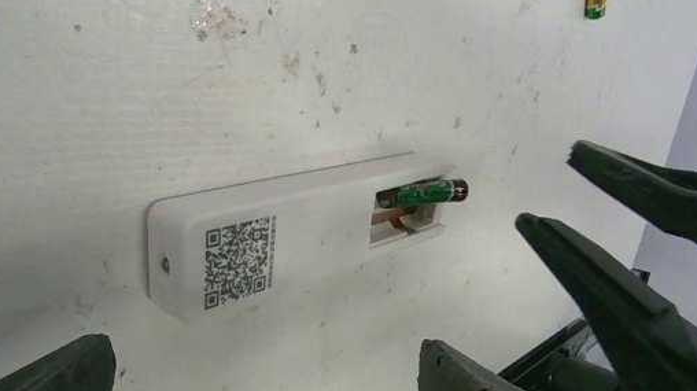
If the QR code were turned to face toward the black-and-green battery @ (435, 191), which way would it face in the image, right or left?
a. left
b. right
b. right
Which way does the QR code travel if it's shoved outward, away from the photo's middle, right or left?
a. right
b. left
b. left
